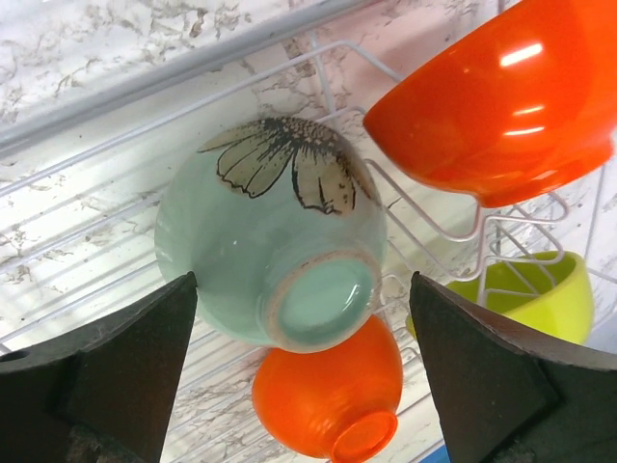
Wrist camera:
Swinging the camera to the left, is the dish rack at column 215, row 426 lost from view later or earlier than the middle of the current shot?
Later
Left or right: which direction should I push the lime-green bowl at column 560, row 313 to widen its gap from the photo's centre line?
Right
